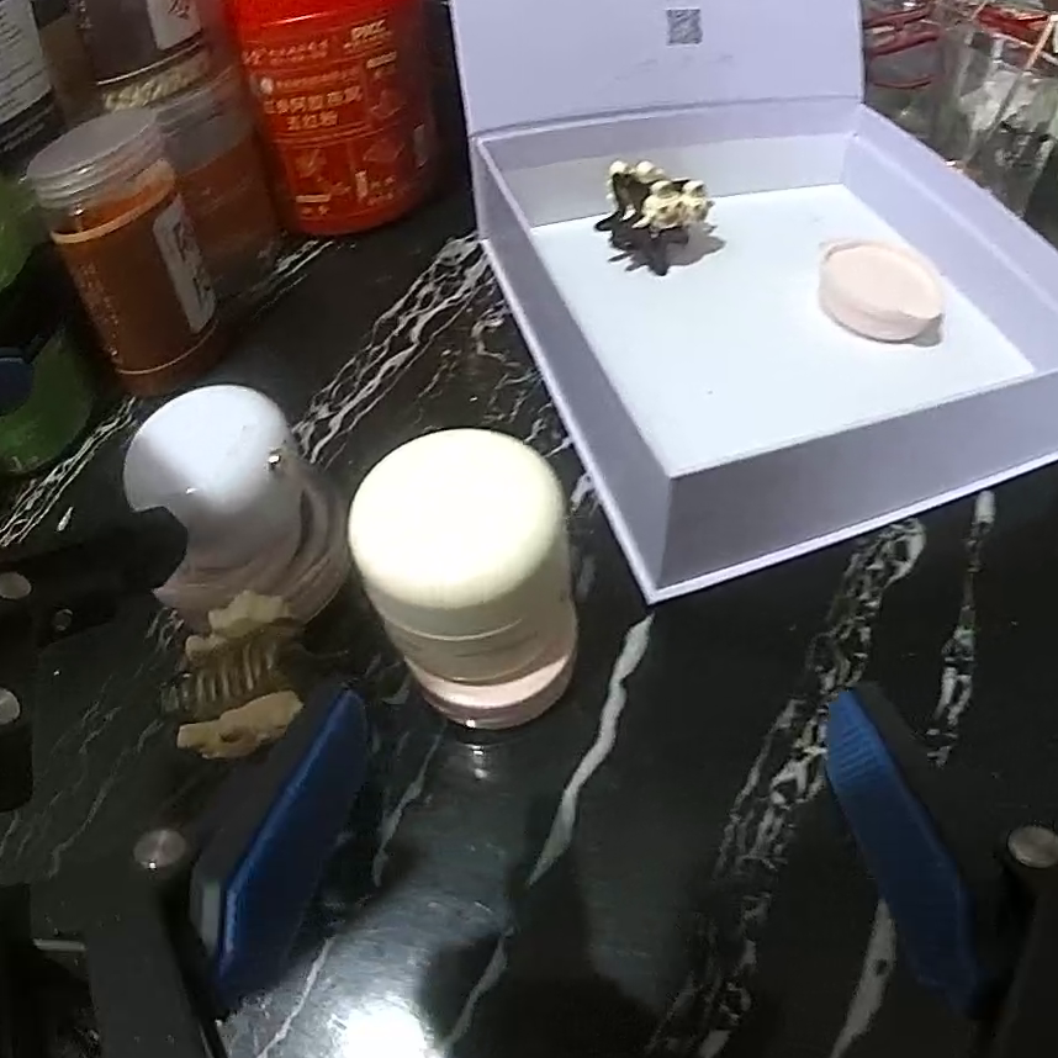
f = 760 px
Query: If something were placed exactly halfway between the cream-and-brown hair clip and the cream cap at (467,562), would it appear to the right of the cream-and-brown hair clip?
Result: yes
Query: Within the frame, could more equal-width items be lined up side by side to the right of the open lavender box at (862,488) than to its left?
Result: no
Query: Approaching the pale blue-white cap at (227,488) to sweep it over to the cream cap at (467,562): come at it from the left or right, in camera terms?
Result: left
